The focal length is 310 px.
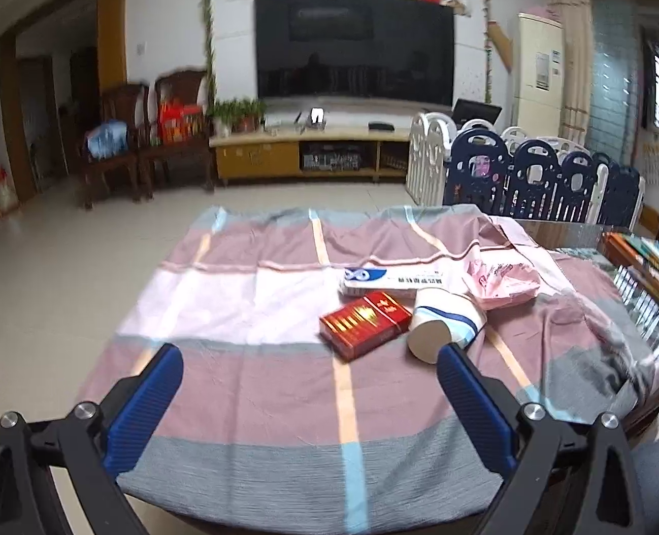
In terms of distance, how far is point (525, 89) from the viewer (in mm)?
1916

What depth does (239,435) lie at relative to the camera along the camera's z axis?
0.748ft

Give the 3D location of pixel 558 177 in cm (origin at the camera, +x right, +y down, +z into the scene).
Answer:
(133.4, -50.1, 138.7)

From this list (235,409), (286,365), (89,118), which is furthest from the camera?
(89,118)

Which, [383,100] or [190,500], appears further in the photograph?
[383,100]

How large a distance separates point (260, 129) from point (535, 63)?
239.9 centimetres

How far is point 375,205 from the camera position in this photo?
6.405ft

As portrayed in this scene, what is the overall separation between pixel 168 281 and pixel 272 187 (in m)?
1.934

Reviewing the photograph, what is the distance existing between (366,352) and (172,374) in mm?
242

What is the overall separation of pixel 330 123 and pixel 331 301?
233.3 cm

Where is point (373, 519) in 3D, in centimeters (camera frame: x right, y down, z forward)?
(3.5, 18.0, 16.8)

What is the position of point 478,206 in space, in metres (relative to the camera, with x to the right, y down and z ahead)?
(0.797, -0.319, 1.507)

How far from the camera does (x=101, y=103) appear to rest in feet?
6.447

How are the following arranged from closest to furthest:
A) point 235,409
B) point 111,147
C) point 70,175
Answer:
point 235,409, point 111,147, point 70,175

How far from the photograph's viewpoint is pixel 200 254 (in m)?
0.480

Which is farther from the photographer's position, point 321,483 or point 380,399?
point 380,399

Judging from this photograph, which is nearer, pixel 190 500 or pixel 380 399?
pixel 190 500

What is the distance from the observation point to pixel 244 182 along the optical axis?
2.297 meters

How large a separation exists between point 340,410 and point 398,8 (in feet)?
9.094

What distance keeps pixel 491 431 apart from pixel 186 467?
0.232m

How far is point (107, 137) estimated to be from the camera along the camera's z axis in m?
1.876

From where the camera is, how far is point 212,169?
2.127 m

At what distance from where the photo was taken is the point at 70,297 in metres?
1.145
